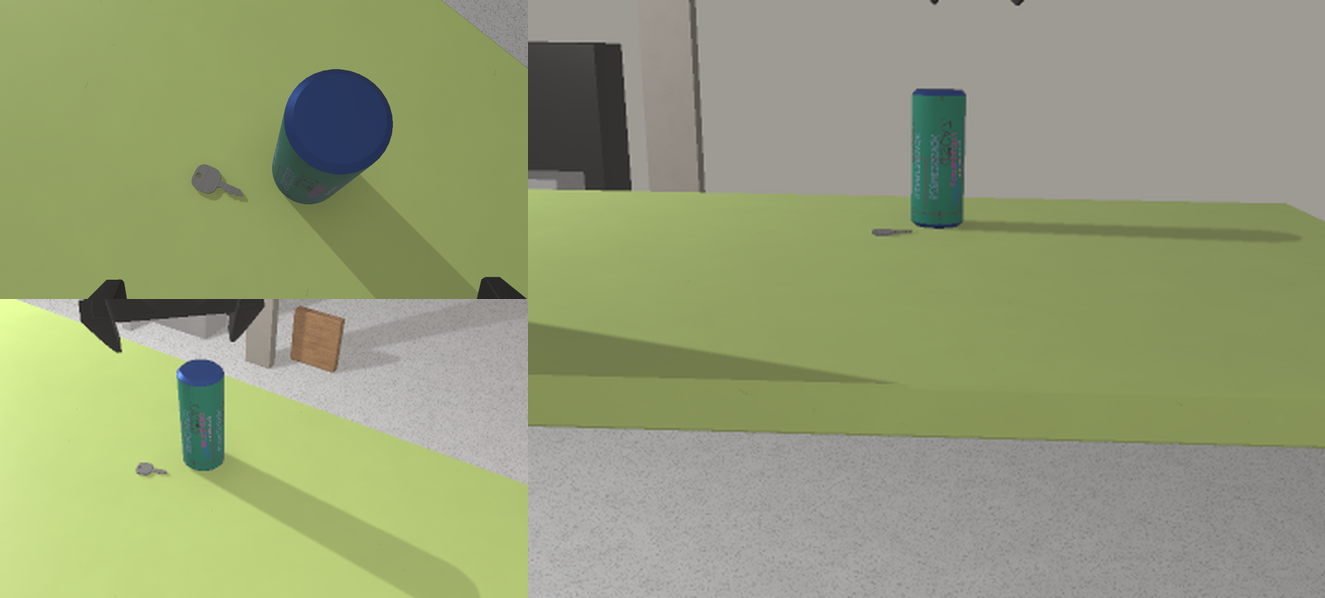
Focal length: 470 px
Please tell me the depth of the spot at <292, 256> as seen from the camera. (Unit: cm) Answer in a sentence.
The spot at <292, 256> lies at roughly 34.0 centimetres from the camera.
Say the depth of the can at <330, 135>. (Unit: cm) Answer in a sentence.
Measured from the camera, the can at <330, 135> is 22.2 centimetres away.
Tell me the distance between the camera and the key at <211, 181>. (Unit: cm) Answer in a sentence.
The key at <211, 181> is at a depth of 34.7 centimetres.
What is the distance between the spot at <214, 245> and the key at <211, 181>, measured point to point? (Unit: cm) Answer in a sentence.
The spot at <214, 245> and the key at <211, 181> are 4.6 centimetres apart.
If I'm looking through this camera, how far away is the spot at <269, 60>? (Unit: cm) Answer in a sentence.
The depth of the spot at <269, 60> is 37.4 centimetres.
